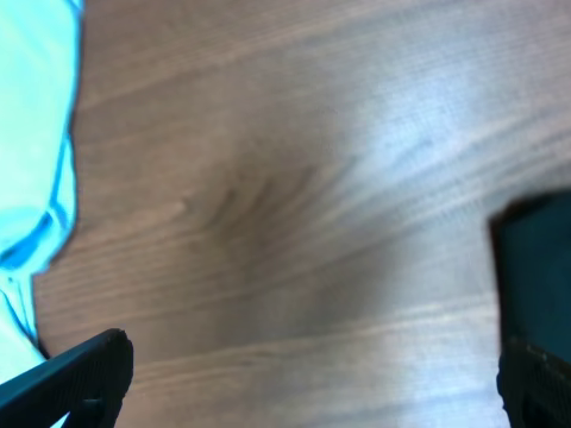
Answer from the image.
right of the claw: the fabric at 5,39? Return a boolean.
false
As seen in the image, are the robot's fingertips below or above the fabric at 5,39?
below
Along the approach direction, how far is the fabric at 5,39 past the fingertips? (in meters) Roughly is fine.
around 0.23 m
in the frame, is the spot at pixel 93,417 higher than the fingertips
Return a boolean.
false
